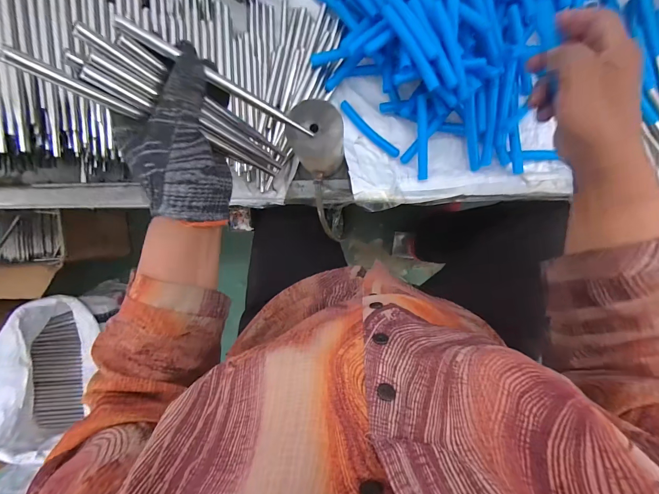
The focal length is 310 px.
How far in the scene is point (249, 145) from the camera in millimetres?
310

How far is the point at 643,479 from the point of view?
0.146m

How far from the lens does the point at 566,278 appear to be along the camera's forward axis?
0.305 m

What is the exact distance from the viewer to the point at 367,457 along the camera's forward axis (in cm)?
17.5

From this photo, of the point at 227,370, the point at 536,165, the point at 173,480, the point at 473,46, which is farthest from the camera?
the point at 536,165

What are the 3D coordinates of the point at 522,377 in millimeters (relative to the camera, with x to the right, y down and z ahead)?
(135, 91, 217)

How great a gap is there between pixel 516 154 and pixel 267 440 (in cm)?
42.8

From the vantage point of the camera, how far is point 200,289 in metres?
0.289

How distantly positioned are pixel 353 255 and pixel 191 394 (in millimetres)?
816

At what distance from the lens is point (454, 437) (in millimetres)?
185

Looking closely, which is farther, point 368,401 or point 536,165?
point 536,165

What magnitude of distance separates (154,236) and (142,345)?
0.095m

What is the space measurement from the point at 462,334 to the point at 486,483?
150mm

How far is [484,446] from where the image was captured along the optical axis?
0.588ft

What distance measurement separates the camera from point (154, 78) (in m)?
0.234

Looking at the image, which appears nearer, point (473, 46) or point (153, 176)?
point (153, 176)

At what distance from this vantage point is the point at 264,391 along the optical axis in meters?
0.208

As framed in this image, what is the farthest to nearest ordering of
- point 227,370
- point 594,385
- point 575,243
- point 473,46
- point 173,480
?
point 473,46 > point 575,243 > point 594,385 > point 227,370 > point 173,480

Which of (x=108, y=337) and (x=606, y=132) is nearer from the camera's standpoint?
(x=606, y=132)

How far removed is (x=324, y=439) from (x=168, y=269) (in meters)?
0.185

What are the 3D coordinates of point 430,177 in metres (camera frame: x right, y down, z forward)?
(0.138, -0.096, 0.425)

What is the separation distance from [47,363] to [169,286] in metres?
0.841

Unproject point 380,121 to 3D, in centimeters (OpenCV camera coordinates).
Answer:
(7.1, -17.4, 43.0)
